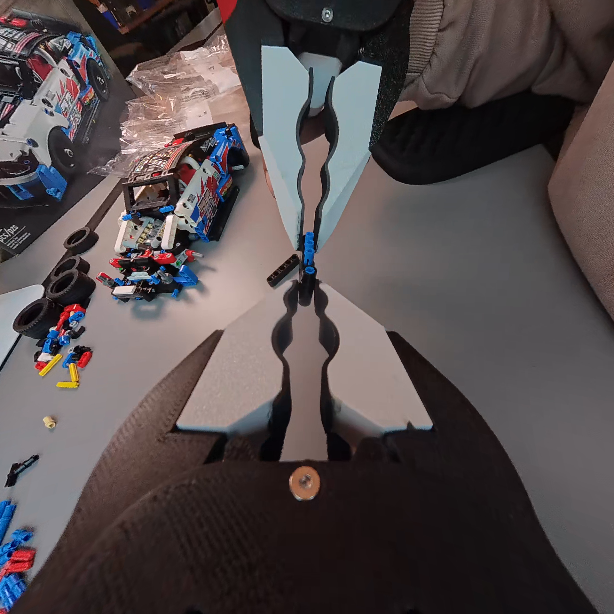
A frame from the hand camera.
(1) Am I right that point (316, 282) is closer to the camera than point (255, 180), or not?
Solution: yes
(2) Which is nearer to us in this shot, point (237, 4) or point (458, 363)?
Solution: Should be point (237, 4).
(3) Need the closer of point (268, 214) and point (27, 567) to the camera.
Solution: Going with point (27, 567).
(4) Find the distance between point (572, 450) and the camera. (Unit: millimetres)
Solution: Depth: 131 millimeters.
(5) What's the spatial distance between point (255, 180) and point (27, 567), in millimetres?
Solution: approx 406 millimeters
